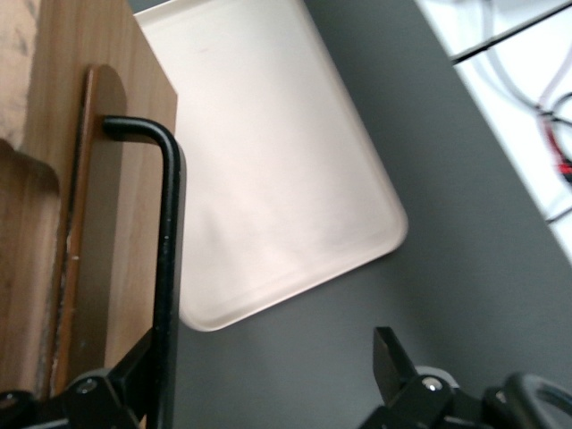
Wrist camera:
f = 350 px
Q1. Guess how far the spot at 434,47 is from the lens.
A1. Depth: 43.6 cm.

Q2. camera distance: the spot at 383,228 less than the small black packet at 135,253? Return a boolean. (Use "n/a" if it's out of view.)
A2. n/a

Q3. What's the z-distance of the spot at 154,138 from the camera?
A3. Its depth is about 13.6 cm.

